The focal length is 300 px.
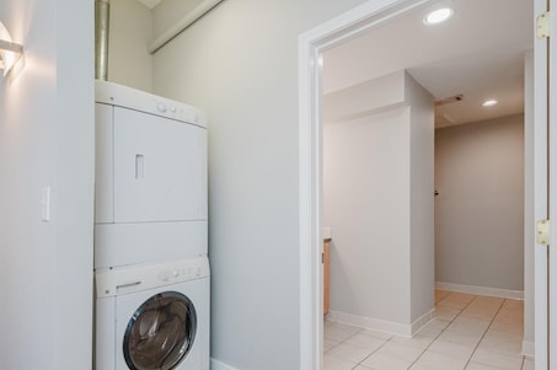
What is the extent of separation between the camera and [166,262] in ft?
5.18

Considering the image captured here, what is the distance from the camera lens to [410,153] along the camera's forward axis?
123 inches

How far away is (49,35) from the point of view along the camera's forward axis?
3.80ft

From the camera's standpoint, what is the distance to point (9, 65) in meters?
1.52

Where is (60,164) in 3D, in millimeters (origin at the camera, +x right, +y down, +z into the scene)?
(-825, -76, 1081)

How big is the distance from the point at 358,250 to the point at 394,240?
0.40 m

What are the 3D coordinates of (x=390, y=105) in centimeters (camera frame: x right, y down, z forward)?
(108, -77, 316)

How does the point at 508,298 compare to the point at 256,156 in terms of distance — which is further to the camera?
the point at 508,298

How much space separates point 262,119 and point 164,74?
4.03 feet

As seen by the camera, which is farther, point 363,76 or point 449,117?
point 449,117

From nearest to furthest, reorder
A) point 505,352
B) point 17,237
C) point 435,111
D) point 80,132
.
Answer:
point 80,132, point 17,237, point 505,352, point 435,111

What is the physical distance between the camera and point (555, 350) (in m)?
0.99

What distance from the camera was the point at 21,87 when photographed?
1.40 meters

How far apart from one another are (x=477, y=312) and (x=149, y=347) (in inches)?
154

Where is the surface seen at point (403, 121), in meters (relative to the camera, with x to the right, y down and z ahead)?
(1.22, -0.61, 3.19)

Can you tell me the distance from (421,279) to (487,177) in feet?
8.13

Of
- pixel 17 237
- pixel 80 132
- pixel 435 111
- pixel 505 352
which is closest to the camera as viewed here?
pixel 80 132

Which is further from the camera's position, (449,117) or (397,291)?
(449,117)

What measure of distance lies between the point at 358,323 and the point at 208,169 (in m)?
2.38

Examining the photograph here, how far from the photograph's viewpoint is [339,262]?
11.3ft

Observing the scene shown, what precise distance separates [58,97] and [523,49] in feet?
11.4

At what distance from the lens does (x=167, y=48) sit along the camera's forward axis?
251 centimetres

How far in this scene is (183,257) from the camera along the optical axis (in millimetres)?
1688
